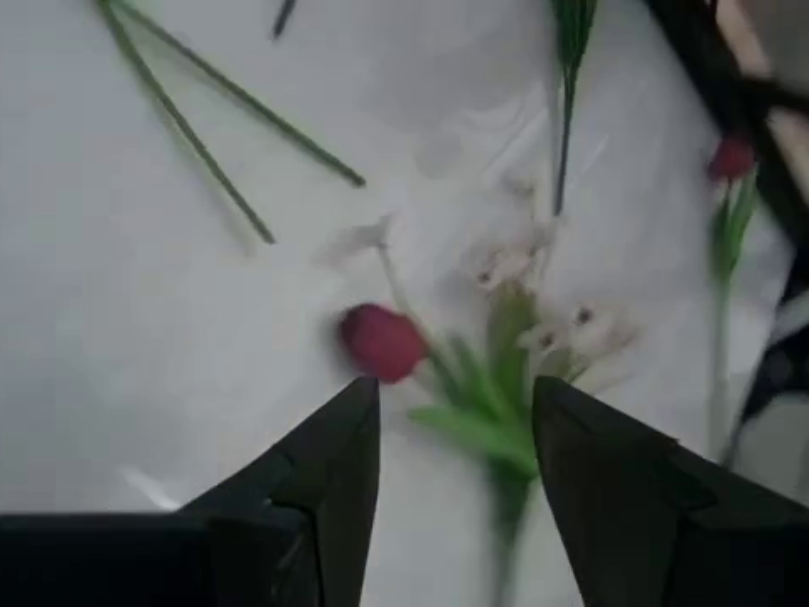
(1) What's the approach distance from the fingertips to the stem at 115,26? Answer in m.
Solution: approx. 0.194 m
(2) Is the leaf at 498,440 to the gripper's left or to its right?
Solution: right
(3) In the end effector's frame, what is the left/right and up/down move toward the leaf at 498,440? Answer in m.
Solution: right: 0.040 m and down: 0.123 m
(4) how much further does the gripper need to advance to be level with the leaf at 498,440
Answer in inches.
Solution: approx. 6.8 in
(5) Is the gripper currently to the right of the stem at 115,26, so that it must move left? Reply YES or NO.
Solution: YES
